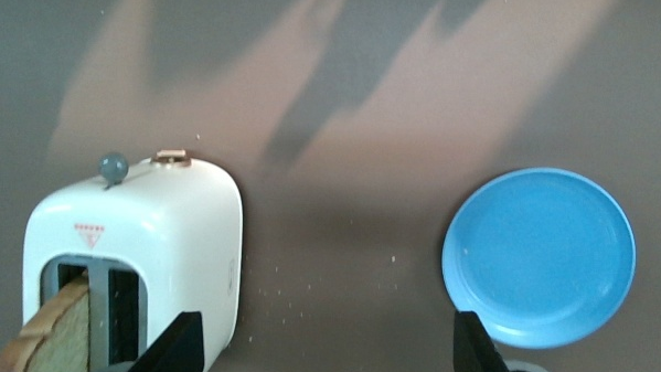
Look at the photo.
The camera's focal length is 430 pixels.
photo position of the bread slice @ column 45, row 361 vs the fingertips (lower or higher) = lower
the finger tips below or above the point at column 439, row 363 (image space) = above
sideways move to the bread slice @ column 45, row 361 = left 21 centimetres
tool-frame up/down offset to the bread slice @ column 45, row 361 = down 9 centimetres
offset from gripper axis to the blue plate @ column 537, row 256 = right 21 centimetres; down 7 centimetres
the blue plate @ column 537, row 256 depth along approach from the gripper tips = 30 centimetres
